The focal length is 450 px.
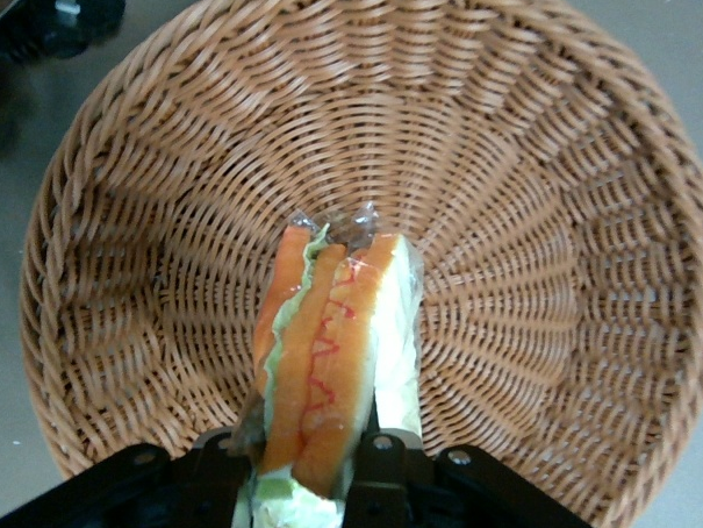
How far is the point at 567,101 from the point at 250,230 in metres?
0.15

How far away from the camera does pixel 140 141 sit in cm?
18.0

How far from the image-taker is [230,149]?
213 mm

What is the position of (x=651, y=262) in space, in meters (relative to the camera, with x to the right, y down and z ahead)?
(0.137, -0.001, 0.204)

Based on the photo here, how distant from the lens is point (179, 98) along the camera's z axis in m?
0.18

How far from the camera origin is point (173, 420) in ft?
0.72

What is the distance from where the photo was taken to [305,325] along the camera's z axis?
155mm

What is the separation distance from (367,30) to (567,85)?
3.42 inches

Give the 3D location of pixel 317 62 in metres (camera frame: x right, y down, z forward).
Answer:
(-0.015, -0.088, 0.196)

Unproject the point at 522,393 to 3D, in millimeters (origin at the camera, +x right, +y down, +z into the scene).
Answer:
(90, 68, 236)

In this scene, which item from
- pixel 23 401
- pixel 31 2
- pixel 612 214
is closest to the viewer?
pixel 31 2

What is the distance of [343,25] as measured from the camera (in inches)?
7.22

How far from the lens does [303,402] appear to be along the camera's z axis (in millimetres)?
134

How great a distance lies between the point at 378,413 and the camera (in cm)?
13.7

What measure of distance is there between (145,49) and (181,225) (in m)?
0.08

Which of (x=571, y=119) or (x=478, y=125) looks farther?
(x=478, y=125)

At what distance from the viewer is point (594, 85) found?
18.3cm

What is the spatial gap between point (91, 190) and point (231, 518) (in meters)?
0.14

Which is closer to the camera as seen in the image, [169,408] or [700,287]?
[700,287]

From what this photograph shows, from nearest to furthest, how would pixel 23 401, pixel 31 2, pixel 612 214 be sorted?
pixel 31 2
pixel 612 214
pixel 23 401

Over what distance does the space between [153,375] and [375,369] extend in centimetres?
12.8

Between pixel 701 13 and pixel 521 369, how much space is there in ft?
0.68
